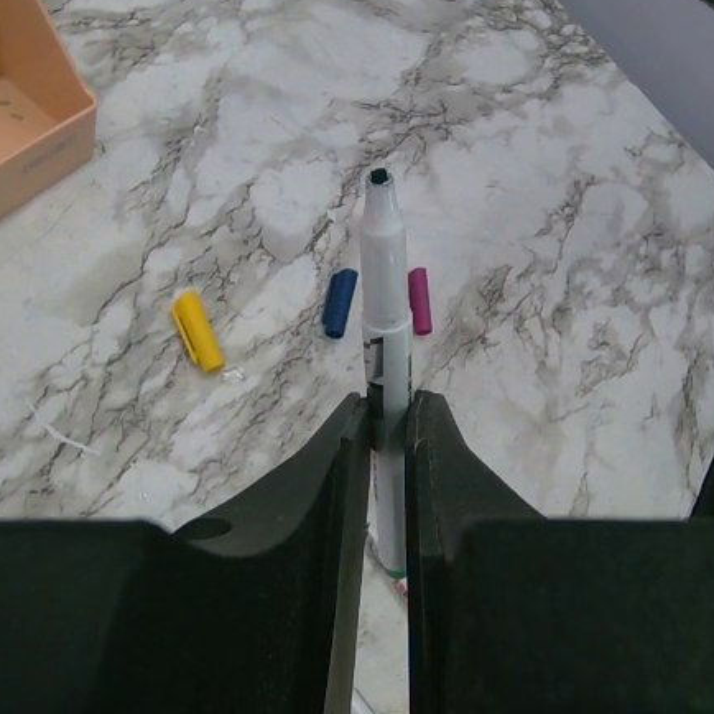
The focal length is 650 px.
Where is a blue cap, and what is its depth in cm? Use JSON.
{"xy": [338, 300], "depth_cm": 36.6}
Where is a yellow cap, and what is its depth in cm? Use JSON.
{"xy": [198, 331], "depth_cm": 32.0}
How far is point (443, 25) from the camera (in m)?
0.518
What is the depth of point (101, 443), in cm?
28.9
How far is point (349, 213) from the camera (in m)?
0.403
